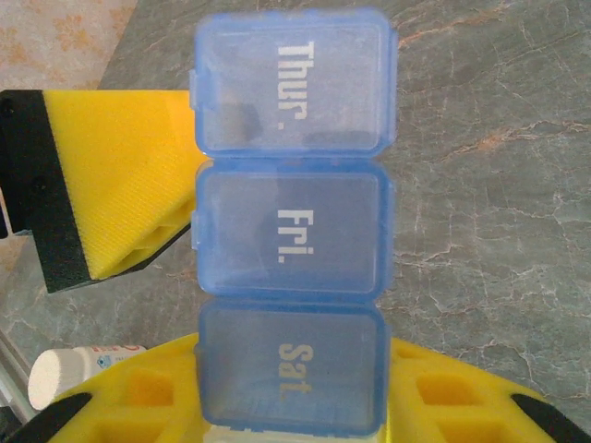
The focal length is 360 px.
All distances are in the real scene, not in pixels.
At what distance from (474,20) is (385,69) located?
25.1 cm

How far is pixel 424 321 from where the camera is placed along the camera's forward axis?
0.222m

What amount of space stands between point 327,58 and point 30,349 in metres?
0.525

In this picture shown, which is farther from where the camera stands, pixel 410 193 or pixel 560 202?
pixel 410 193

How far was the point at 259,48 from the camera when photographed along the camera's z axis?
0.231 feet

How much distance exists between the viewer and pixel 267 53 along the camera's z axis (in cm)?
7.0

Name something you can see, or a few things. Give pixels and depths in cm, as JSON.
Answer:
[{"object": "grey veined stone-look tabletop", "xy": [489, 185], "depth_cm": 22.6}, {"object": "translucent light-blue plastic pill box", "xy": [291, 221], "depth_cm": 7.2}]

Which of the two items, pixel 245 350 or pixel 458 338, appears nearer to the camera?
pixel 245 350

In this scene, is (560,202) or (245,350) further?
(560,202)

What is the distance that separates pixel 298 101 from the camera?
0.070 meters

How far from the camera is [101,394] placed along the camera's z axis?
0.063 meters

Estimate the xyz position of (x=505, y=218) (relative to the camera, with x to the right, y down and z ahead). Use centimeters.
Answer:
(12.4, 0.0, 21.6)

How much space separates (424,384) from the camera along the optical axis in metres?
0.069

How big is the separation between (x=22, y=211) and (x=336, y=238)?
87mm

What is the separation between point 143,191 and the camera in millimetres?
94

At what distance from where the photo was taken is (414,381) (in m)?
0.068

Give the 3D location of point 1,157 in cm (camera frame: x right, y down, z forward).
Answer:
(-7.9, -1.6, 9.4)
